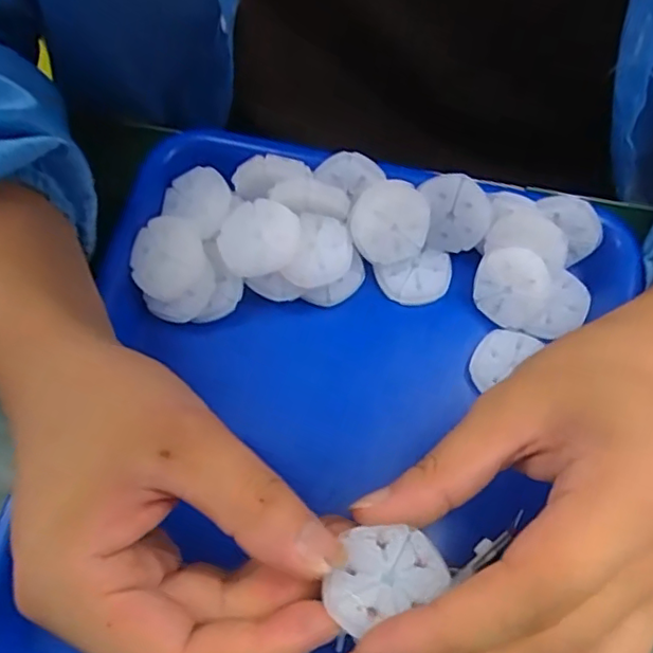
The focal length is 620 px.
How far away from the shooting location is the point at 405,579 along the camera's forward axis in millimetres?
180

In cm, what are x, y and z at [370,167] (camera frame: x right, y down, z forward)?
(2.2, -7.5, 31.1)

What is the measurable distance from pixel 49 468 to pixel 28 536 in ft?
0.07

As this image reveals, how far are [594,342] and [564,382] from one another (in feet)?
0.08

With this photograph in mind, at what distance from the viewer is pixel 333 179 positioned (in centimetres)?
31.7

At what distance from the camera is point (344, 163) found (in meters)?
0.31

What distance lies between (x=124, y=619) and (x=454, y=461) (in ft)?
0.35

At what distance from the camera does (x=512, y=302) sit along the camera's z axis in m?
0.30

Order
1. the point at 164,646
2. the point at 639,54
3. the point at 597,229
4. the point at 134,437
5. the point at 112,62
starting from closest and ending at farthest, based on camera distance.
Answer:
1. the point at 164,646
2. the point at 134,437
3. the point at 639,54
4. the point at 597,229
5. the point at 112,62

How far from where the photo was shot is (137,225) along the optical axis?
0.31 metres

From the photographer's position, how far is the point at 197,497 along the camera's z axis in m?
0.18

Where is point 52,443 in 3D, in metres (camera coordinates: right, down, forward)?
(-0.084, 0.037, 0.192)

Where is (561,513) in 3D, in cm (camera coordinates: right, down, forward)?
(6.2, 5.0, 15.7)

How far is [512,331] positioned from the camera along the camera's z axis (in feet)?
0.99

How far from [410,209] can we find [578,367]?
12.4 cm

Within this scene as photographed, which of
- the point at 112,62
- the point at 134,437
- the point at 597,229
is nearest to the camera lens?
the point at 134,437

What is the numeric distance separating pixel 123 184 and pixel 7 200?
0.13 meters

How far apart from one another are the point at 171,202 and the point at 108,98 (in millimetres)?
83

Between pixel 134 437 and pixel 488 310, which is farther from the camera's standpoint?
pixel 488 310

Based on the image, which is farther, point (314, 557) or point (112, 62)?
point (112, 62)

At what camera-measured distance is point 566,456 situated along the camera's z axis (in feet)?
0.57

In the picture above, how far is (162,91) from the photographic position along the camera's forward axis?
346 mm

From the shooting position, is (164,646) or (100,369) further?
(100,369)
